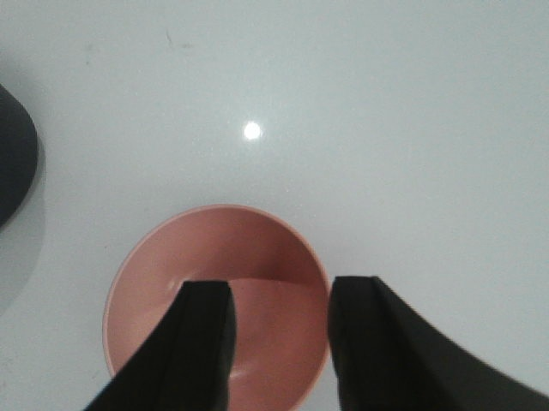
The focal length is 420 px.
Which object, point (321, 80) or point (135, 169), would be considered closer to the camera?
point (135, 169)

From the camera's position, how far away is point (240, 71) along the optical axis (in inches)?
15.07

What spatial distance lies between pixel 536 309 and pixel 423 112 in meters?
0.171

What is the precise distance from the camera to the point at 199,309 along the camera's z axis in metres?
0.096

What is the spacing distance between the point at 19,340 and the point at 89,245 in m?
0.080

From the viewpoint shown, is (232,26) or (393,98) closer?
(393,98)

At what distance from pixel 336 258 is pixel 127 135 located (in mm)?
204

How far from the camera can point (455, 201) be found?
326mm

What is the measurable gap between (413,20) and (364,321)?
0.371 m

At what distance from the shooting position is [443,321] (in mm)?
294

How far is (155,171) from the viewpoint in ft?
1.146

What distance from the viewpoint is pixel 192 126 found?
36.4 cm

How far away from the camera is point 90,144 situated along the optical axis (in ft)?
1.190

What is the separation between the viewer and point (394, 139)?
34.9 cm

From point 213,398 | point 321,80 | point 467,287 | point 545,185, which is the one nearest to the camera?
point 213,398

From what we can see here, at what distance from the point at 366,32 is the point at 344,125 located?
0.101m

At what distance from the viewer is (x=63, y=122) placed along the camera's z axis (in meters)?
0.372

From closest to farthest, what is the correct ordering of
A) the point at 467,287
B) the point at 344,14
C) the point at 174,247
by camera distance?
the point at 174,247 < the point at 467,287 < the point at 344,14

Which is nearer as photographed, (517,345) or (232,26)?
(517,345)

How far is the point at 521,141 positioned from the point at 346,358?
305 millimetres

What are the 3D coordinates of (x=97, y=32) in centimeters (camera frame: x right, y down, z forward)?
(-16.7, -15.7, 40.9)

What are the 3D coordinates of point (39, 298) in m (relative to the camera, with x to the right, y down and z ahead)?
(-0.172, 0.076, 0.315)

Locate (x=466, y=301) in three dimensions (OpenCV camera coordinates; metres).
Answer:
(0.136, 0.074, 0.298)
